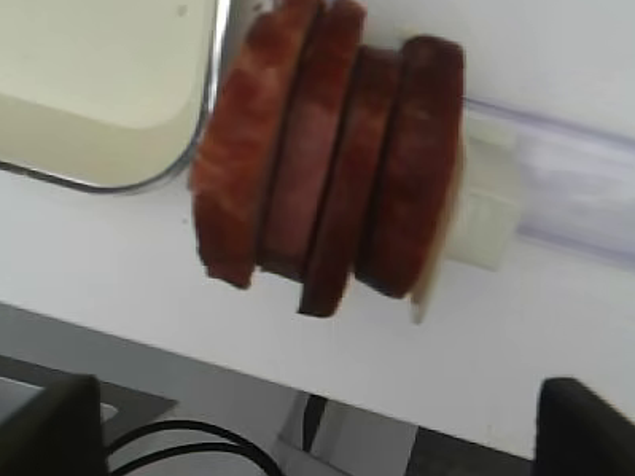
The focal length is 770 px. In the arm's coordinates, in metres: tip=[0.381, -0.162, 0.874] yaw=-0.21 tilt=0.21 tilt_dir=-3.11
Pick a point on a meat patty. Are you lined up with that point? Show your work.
Meat patty: pixel (229, 179)
Going straight down, the gripper lands at: (367, 276)
Offset right in the picture ≈ -0.024 m
Offset up in the picture ≈ 0.029 m
Picture right, in the arm's axes = (cos(yaw), sin(yaw)) = (cos(-0.21), sin(-0.21)) = (0.978, -0.208)
Picture up, in the arm's axes = (-sin(yaw), cos(yaw)) = (0.208, 0.978)
Move = offset right × picture right + offset up × picture up = -0.024 × (0.978, -0.208) + 0.029 × (0.208, 0.978) = (-0.017, 0.033) m
Goal = tip + move = (0.381, -0.162) + (-0.017, 0.033) = (0.364, -0.129) m
Length of the move = √((-0.017)² + 0.033²) = 0.037 m
Lined up (within 0.02 m)? 0.037 ≥ 0.02, so no
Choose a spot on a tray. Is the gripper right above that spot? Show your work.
Tray: pixel (88, 11)
Going straight down, the gripper lands at: (367, 276)
Offset right in the picture ≈ -0.084 m
Offset up in the picture ≈ 0.044 m
Picture right, in the arm's axes = (cos(yaw), sin(yaw)) = (cos(-0.21), sin(-0.21)) = (0.978, -0.208)
Picture up, in the arm's axes = (-sin(yaw), cos(yaw)) = (0.208, 0.978)
Move = offset right × picture right + offset up × picture up = -0.084 × (0.978, -0.208) + 0.044 × (0.208, 0.978) = (-0.073, 0.061) m
Goal = tip + move = (0.381, -0.162) + (-0.073, 0.061) = (0.308, -0.101) m
Length of the move = √((-0.073)² + 0.061²) = 0.095 m
Lined up (within 0.02 m)? 0.095 ≥ 0.02, so no
